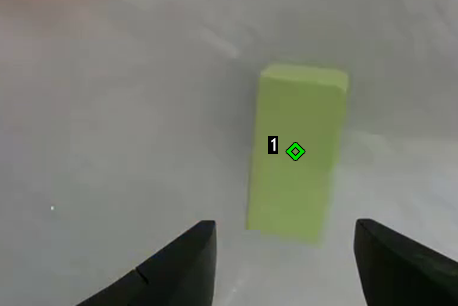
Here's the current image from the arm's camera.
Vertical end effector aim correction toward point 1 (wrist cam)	Up.
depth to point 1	13.7 cm.
